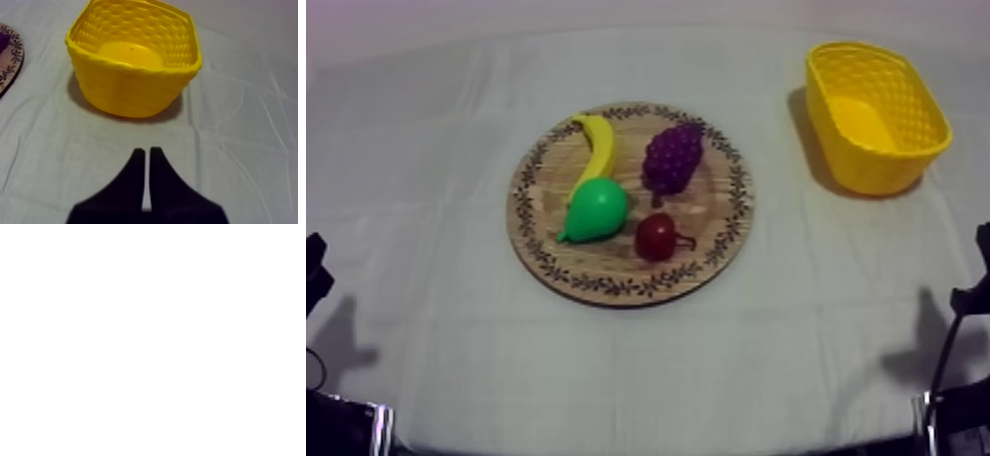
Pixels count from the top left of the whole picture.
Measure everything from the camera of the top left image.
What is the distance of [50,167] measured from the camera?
0.257 meters

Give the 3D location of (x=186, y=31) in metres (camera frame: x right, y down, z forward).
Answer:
(0.067, -0.147, 0.400)

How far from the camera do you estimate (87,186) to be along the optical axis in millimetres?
256

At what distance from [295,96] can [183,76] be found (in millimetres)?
420

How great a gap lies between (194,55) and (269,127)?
219 millimetres

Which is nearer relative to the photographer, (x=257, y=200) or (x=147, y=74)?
(x=147, y=74)

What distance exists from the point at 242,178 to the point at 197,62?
182 millimetres

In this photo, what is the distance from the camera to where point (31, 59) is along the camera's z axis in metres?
0.369

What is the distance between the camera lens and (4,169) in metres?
0.237

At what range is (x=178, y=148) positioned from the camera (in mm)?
325

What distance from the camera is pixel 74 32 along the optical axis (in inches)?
11.60

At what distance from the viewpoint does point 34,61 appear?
0.367 metres

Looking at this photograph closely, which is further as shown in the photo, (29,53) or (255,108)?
(255,108)

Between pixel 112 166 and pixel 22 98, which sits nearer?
pixel 112 166

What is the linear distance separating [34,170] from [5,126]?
82 mm

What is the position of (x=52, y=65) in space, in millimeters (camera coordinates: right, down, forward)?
(-167, -80, 371)

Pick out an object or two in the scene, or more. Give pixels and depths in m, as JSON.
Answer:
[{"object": "basket", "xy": [134, 57], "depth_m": 0.436}]

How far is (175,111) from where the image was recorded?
372 mm
